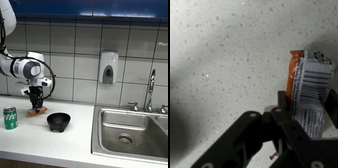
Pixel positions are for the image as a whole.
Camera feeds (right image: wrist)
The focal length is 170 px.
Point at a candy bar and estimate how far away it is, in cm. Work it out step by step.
Location: (312, 89)
Endpoints: (285, 90), (327, 96)
Size in pixels = sqrt((327 - 285)^2 + (96 - 90)^2) = 42 px
Physical size ≈ 3.8 cm
Depth = focal length * physical size / size in pixels = 170 * 3.8 / 42 = 15.4 cm
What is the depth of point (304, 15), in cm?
17.8
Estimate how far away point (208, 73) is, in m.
0.187
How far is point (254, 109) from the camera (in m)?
0.210
